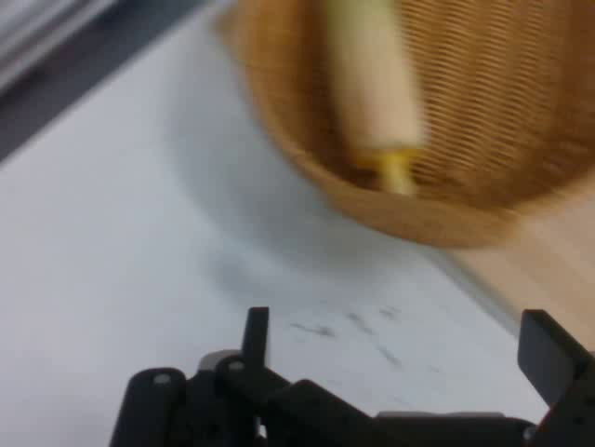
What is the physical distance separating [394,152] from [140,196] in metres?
0.168

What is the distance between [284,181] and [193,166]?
62 millimetres

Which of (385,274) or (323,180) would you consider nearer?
(323,180)

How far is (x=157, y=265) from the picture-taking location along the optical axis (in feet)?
1.185

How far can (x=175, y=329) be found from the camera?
13.80 inches

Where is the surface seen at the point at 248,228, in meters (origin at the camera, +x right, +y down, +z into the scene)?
(-0.033, 0.004, 0.370)

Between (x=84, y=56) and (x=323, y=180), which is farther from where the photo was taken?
(x=84, y=56)

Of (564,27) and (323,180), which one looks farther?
(564,27)

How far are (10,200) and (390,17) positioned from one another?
26.9 cm

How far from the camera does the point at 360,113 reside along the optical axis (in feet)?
1.102

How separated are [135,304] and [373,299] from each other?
151 millimetres

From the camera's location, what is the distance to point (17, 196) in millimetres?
371

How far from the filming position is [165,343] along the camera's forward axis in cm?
34.8

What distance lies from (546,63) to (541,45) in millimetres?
13

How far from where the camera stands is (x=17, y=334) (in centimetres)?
34.8

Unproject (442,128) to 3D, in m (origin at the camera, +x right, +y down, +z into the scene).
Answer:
(0.092, -0.061, 0.362)

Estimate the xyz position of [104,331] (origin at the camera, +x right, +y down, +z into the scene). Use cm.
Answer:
(-11.9, 6.7, 35.0)

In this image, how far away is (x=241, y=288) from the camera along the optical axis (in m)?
0.359

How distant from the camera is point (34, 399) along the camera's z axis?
33.8 centimetres

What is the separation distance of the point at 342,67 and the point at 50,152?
20.2 cm

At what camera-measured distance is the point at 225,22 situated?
410 mm
